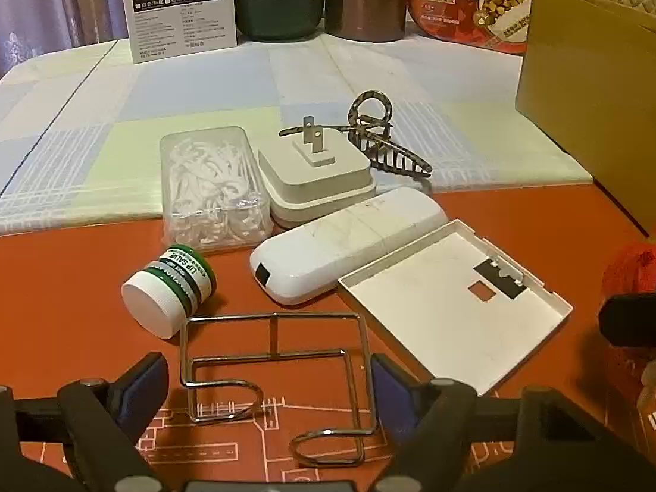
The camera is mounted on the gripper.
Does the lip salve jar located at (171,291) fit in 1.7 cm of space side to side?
No.

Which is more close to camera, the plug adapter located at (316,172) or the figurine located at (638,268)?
The figurine.

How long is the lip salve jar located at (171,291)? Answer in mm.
42 mm.

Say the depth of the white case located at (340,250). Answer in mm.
212 mm.

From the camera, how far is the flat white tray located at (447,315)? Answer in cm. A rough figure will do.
19 cm.

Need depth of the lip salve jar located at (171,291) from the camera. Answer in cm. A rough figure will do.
18 cm.

